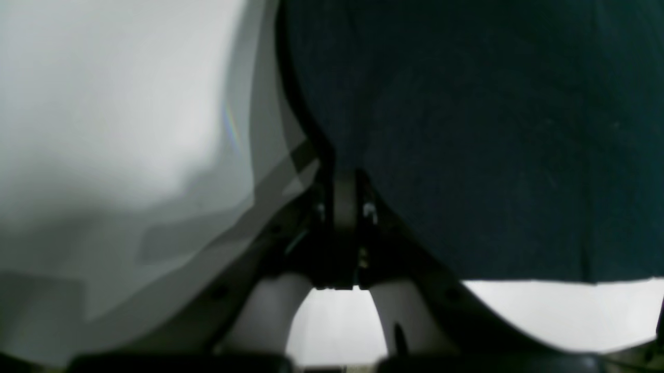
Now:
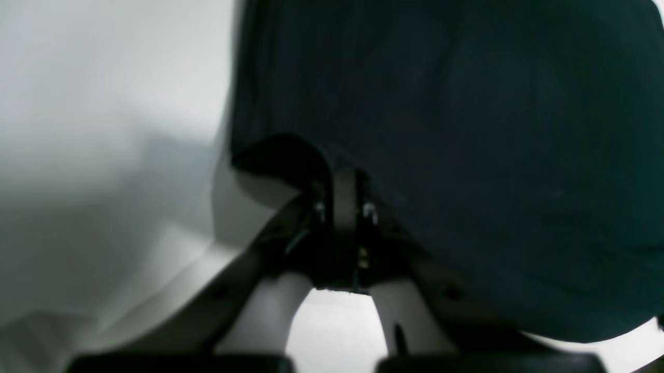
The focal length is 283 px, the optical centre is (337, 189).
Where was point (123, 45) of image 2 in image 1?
out of view
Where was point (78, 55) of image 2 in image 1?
out of view
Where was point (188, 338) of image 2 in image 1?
on the gripper
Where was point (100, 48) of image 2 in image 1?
out of view
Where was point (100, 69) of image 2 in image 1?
out of view
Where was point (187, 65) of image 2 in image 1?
out of view
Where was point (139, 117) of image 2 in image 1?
out of view
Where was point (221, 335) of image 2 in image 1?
on the gripper
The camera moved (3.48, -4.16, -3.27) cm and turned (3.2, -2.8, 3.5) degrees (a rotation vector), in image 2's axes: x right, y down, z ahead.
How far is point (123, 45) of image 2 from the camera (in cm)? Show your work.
In image 1: out of view, so can't triangulate
Depth by eye ≈ 14.2 cm
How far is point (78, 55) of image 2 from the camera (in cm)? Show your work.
In image 1: out of view, so can't triangulate
Depth by eye ≈ 13.5 cm
